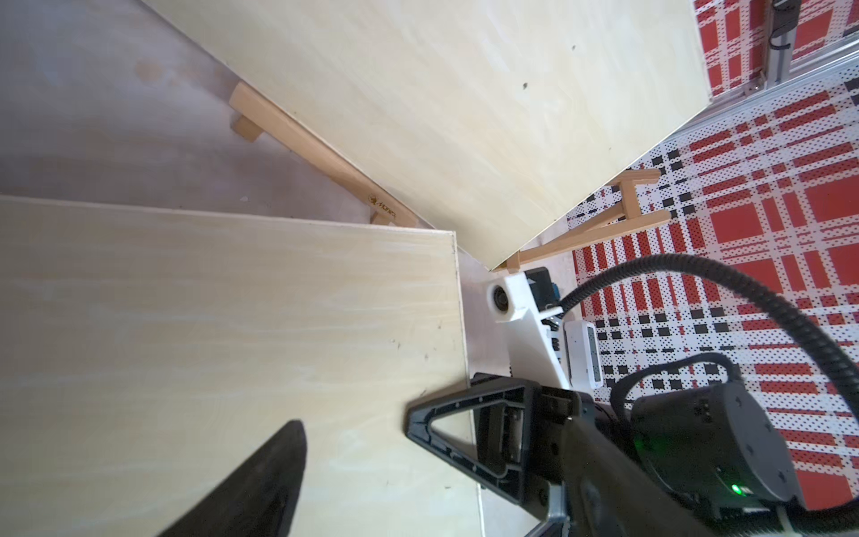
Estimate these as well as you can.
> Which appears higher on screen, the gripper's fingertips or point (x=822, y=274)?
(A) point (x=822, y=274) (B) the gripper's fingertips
(A) point (x=822, y=274)
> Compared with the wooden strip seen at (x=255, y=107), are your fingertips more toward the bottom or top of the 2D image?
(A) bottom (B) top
(A) bottom
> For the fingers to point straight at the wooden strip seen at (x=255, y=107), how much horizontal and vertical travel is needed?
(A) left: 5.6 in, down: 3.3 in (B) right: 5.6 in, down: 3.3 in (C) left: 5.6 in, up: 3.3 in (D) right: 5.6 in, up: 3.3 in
(C) left: 5.6 in, up: 3.3 in
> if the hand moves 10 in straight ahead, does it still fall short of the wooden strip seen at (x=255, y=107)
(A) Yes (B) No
(B) No
